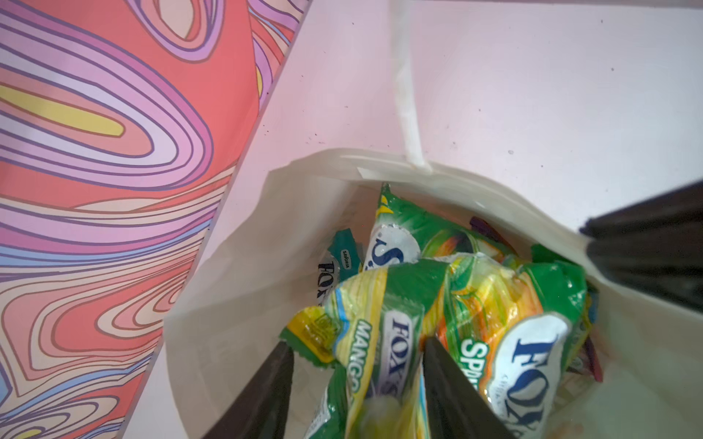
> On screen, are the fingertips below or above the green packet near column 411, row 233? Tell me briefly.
In the 2D image, the fingertips are below the green packet near column 411, row 233.
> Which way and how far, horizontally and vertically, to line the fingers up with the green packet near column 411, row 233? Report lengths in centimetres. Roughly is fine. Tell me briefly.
4cm to the right and 1cm up should do it.
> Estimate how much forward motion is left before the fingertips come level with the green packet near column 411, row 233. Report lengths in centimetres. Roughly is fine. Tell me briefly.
Looks like 7cm.
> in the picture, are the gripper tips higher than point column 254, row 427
Yes.
